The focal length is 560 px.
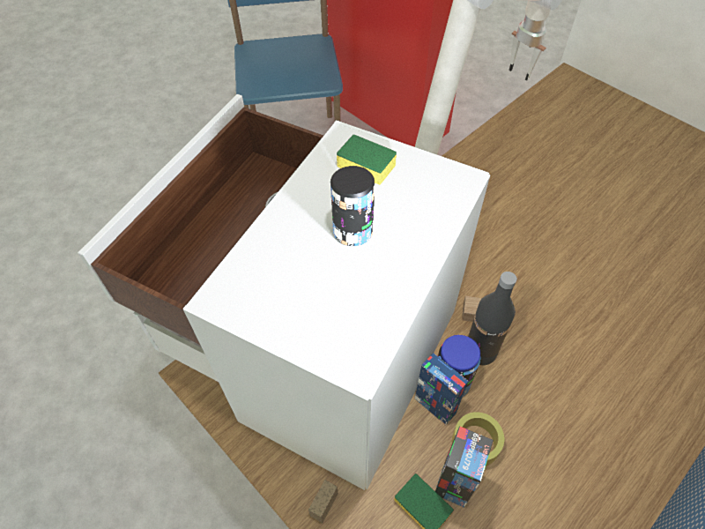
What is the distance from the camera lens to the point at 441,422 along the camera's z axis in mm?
1218

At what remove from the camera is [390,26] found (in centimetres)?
233.4

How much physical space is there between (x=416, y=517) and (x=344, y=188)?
667 millimetres

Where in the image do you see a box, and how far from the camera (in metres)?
(463, 466), 0.972 metres

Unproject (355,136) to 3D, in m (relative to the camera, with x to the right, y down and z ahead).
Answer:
(0.006, -0.229, 1.009)

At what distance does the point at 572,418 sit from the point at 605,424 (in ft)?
0.23

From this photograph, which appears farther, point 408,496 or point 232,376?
point 408,496

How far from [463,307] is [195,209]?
662 mm

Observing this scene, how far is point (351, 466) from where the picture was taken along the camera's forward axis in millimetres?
1053

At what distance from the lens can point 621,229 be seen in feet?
5.00

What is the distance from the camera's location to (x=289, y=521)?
1106 millimetres

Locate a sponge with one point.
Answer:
(423, 503)

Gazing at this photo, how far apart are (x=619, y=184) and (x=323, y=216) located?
107.0cm

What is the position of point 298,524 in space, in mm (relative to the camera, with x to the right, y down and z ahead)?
(-106, 508, 1103)

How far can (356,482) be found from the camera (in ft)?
3.69

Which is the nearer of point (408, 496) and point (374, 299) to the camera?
point (374, 299)

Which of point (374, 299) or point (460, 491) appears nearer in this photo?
point (374, 299)

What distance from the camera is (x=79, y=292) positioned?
2.29m

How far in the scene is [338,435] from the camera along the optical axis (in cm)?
94.4
